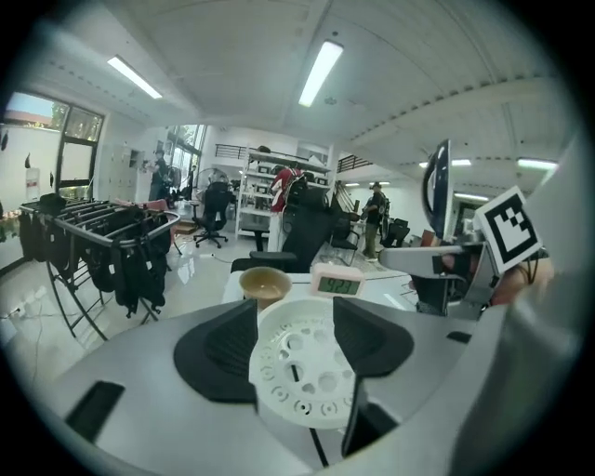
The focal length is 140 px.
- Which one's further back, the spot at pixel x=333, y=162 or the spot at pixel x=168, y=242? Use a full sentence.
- Comparing the spot at pixel x=168, y=242 and the spot at pixel x=333, y=162, the more distant object is the spot at pixel x=333, y=162.
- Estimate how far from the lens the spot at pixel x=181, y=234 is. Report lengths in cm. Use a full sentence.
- The camera is separated from the spot at pixel x=181, y=234 by 238 centimeters.
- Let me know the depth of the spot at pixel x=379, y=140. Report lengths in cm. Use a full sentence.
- From the viewpoint of this photo, the spot at pixel x=379, y=140 is 277 centimeters away.
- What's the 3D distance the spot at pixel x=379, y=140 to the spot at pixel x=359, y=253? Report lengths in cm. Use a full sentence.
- The Euclidean distance from the spot at pixel x=379, y=140 to the spot at pixel x=359, y=253 measures 289 centimeters.
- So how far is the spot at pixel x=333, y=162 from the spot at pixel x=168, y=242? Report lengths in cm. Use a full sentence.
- In the real scene, the spot at pixel x=333, y=162 and the spot at pixel x=168, y=242 are separated by 371 centimeters, point to point.
